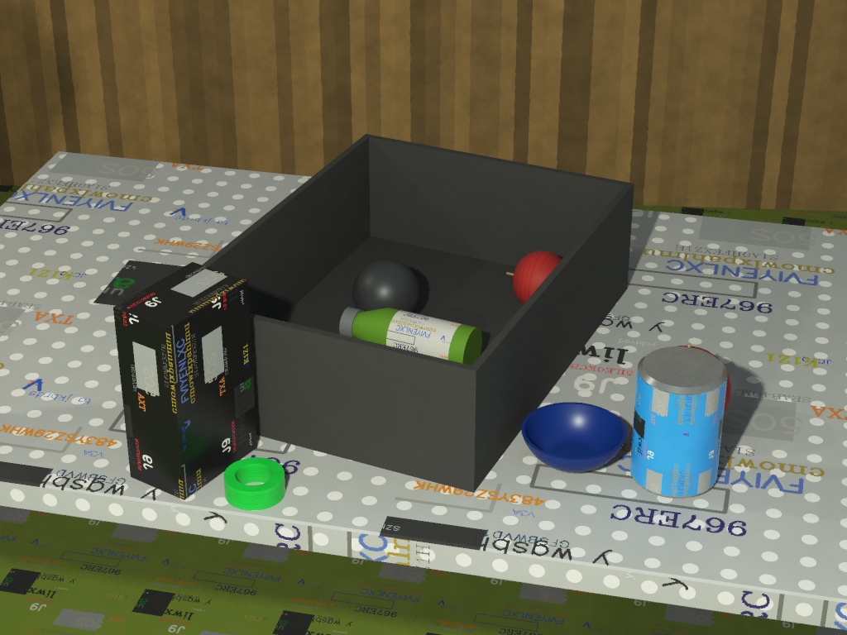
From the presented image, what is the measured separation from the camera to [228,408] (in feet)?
4.692

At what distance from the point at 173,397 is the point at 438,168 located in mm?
506

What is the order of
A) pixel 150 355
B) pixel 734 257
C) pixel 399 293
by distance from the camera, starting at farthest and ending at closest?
pixel 734 257, pixel 399 293, pixel 150 355

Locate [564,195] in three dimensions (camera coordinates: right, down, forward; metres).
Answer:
(0.144, -0.124, 1.714)

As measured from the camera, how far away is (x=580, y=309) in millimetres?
1600

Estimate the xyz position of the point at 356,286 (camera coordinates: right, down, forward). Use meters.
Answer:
(-0.065, -0.030, 1.642)

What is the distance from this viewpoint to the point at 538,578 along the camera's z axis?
135.8 centimetres

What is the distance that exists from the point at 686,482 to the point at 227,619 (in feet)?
4.858

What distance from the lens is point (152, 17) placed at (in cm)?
395.6

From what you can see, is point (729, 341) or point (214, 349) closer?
point (214, 349)

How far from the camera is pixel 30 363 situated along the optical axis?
1610mm

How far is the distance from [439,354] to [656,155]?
8.400 ft

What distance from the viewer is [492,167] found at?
173.6cm

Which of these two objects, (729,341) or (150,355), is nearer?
(150,355)

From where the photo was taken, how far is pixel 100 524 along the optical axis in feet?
9.723

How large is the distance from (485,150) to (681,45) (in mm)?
528

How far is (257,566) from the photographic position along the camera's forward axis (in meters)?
2.859
